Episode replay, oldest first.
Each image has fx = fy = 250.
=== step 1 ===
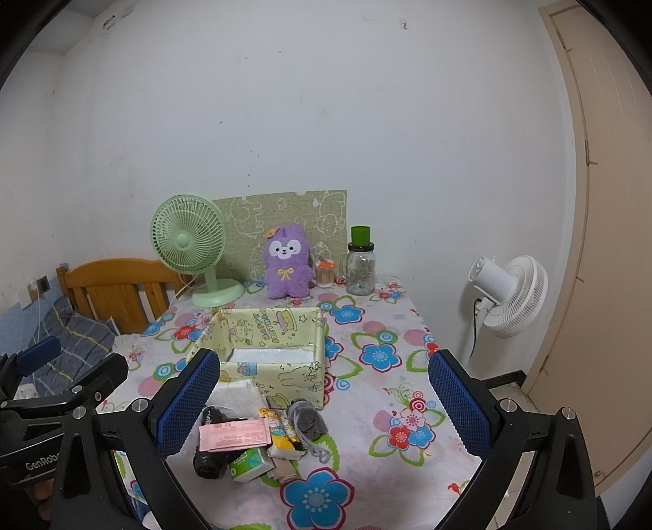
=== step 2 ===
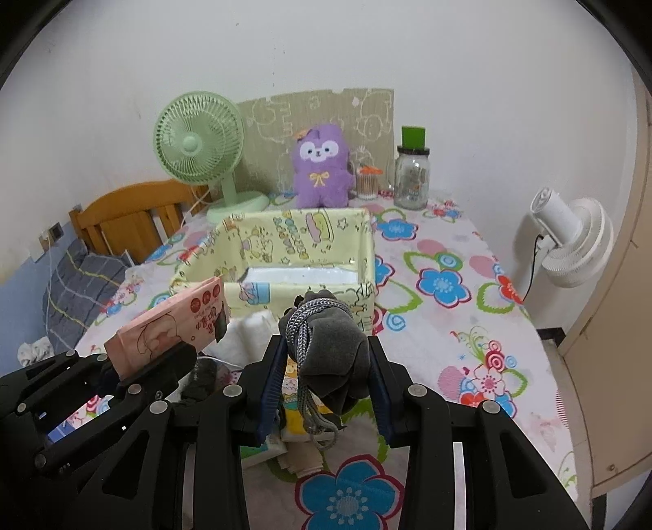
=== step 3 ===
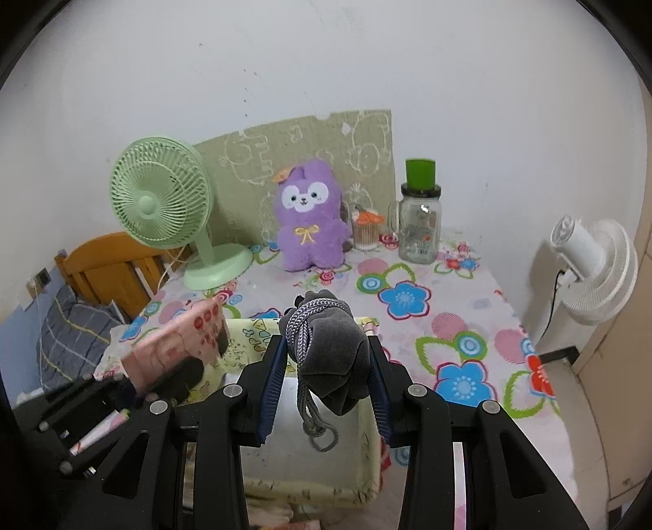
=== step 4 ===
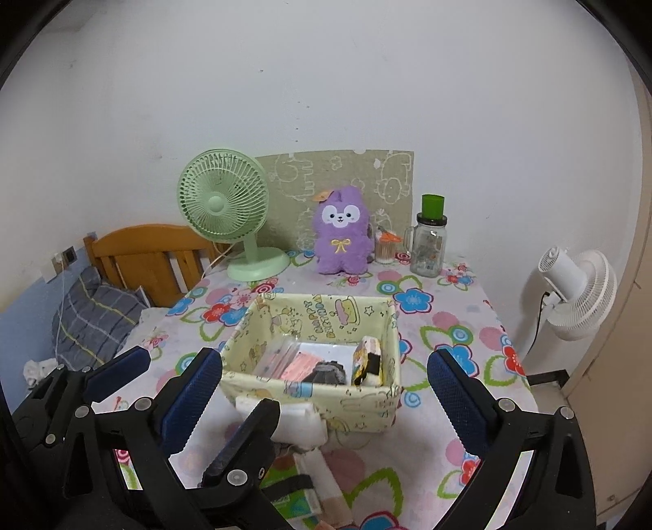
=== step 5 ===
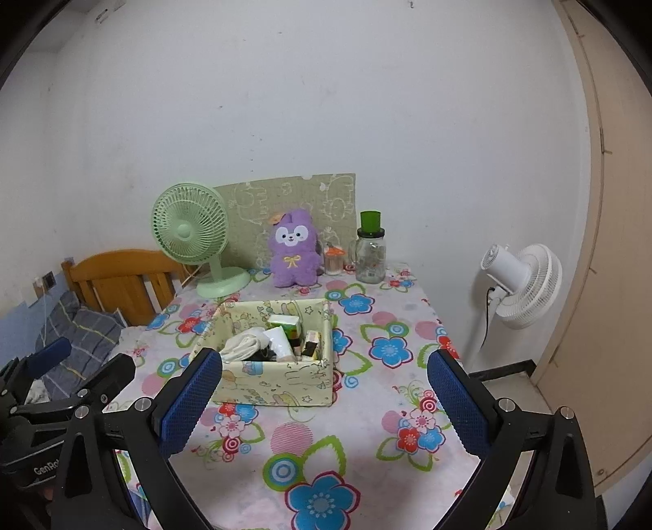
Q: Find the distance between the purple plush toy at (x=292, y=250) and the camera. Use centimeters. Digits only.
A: 66.9
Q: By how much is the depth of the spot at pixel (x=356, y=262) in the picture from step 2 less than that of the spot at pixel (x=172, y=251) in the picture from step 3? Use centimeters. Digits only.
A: 26.5
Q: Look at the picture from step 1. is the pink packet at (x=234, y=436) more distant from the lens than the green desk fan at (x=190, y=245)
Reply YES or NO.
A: NO
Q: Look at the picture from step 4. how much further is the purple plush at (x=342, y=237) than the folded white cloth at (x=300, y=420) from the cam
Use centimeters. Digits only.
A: 36.1
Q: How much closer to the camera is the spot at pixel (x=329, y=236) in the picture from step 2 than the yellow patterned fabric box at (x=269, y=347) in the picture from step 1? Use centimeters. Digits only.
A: 14.3
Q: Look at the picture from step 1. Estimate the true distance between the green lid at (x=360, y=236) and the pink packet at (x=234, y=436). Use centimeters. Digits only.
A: 54.5
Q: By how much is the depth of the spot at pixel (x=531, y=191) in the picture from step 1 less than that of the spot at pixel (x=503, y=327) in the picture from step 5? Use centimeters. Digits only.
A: 21.5
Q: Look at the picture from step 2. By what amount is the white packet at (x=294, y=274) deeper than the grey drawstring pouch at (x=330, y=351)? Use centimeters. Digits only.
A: 26.1
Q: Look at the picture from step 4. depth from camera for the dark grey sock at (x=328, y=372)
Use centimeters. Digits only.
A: 29.8
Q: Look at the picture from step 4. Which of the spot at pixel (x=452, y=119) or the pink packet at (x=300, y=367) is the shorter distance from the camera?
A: pink packet at (x=300, y=367)
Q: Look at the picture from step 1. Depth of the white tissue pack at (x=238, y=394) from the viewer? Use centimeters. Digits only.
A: 29.9
